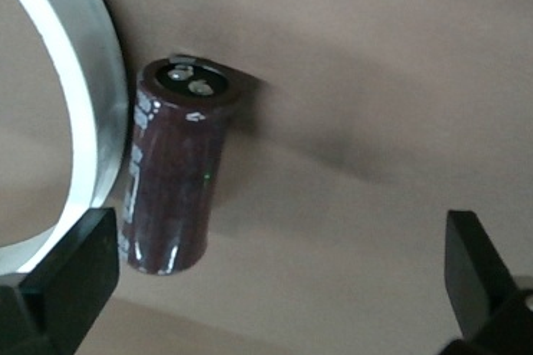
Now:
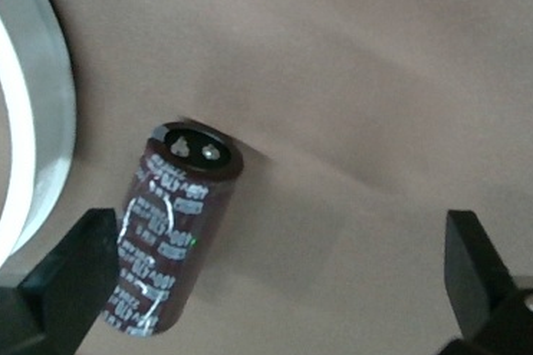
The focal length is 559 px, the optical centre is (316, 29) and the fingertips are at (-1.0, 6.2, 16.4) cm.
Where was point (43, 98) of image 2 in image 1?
[92, 61]
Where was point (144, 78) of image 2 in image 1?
[187, 25]
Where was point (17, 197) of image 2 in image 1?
[83, 166]
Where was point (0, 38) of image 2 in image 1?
[40, 3]
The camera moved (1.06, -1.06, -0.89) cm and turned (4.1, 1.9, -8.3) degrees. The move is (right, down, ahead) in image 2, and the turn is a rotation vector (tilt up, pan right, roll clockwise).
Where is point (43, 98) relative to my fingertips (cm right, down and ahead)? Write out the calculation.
In image 1: (92, 61)
Lens distortion: small
Corrected for the turn = (92, 61) rotated by (-4.1, -1.9, 8.3) degrees = (64, 67)
Disparity in y = 67 - 98 = -31 px
Pixels from centre = 67 - 29 = 38 px
Depth = (focal length * move down - pixels from centre * move ahead) / disparity = (559 * (-1.06) - 38 * (-0.89)) / (-31) = (-592.54 - (-33.82)) / (-31) = -558.72 / (-31) = 18.0 cm
Right of the camera = (x - centre x) * depth / focal length = (43 - 316) * 18.0 / 559 = -8.8 cm
Down from the camera = (y - centre y) * depth / focal length = (98 - 29) * 18.0 / 559 = 2.2 cm
From the fingertips = (right, down, depth) - fingertips = (-8.8, 2.2, 18.0) - (-1.0, 6.2, 16.4) = (-7.8, -4.0, 1.6) cm
Between the fingers? no
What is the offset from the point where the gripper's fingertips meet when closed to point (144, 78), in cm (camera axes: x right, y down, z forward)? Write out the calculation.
In image 1: (187, 25)
Lens distortion: small
Corrected for the turn = (187, 25) rotated by (-4.1, -1.9, 8.3) degrees = (166, 45)
Disparity in y = 45 - 78 = -33 px
Pixels from centre = 45 - 29 = 16 px
Depth = (focal length * move down - pixels from centre * move ahead) / disparity = (559 * (-1.06) - 16 * (-0.89)) / (-33) = (-592.54 - (-14.24)) / (-33) = -578.3 / (-33) = 17.5 cm
Right of the camera = (x - centre x) * depth / focal length = (144 - 316) * 17.5 / 559 = -5.4 cm
Down from the camera = (y - centre y) * depth / focal length = (78 - 29) * 17.5 / 559 = 1.5 cm
From the fingertips = (right, down, depth) - fingertips = (-5.4, 1.5, 17.5) - (-1.0, 6.2, 16.4) = (-4.4, -4.7, 1.1) cm
Between the fingers? no
